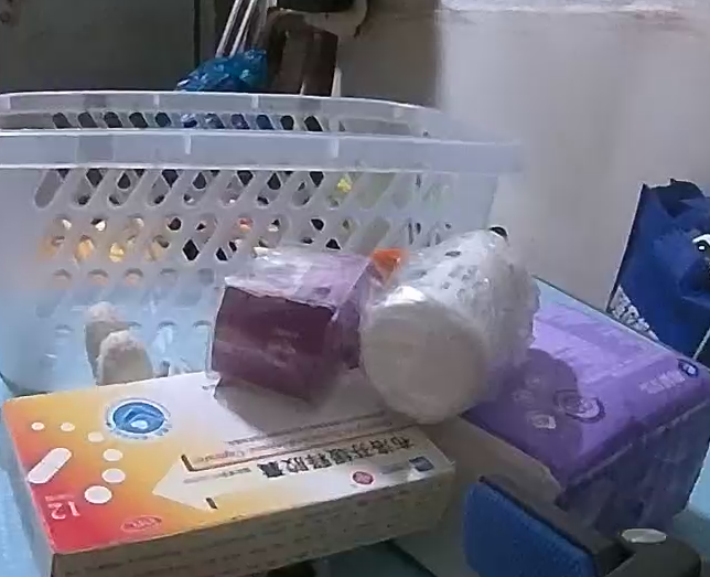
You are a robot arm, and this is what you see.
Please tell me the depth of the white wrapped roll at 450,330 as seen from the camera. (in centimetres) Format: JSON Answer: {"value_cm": 23.7}
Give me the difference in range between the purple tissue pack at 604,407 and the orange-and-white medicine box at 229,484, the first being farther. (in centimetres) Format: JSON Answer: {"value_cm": 4.6}
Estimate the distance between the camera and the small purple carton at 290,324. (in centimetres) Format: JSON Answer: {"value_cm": 24.7}
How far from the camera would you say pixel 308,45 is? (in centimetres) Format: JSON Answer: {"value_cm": 186.4}
